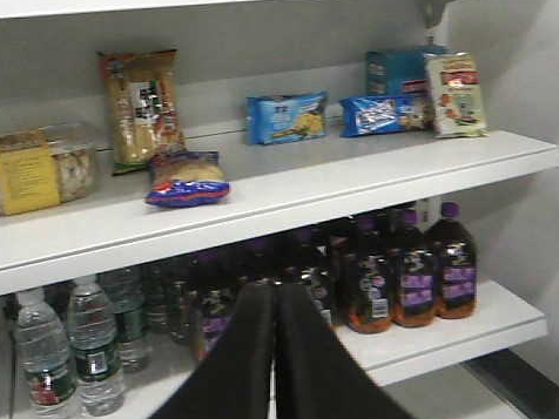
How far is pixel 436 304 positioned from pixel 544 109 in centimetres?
49.0

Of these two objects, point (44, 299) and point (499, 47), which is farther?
point (499, 47)

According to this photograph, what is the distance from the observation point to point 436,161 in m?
0.924

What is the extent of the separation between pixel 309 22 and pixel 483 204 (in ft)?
2.154

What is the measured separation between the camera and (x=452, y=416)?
119.5cm

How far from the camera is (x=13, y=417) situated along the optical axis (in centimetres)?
87.2

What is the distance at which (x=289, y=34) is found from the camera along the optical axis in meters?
1.101

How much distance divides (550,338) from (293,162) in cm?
78.6

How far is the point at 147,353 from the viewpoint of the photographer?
3.192 ft

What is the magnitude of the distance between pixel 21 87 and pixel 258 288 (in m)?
0.953

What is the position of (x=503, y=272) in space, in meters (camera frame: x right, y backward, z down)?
(0.544, -1.438, 0.153)

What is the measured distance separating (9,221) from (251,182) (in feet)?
1.123

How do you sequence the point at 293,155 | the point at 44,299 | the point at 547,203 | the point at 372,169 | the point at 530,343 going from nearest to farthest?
1. the point at 44,299
2. the point at 372,169
3. the point at 293,155
4. the point at 547,203
5. the point at 530,343

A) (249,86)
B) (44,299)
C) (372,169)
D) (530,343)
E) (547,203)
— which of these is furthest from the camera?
(530,343)

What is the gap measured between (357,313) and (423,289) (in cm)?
12.0

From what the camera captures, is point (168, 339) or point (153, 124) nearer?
point (153, 124)

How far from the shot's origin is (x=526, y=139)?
1.005m

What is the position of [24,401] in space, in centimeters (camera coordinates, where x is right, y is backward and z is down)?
(-39.0, -90.6, 29.4)

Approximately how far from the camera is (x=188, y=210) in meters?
0.782

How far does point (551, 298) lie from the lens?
4.313ft

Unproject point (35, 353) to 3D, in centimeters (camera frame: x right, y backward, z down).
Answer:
(-32.2, -78.2, 19.1)

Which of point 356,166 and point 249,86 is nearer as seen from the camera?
point 356,166

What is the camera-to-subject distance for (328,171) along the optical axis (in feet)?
2.999
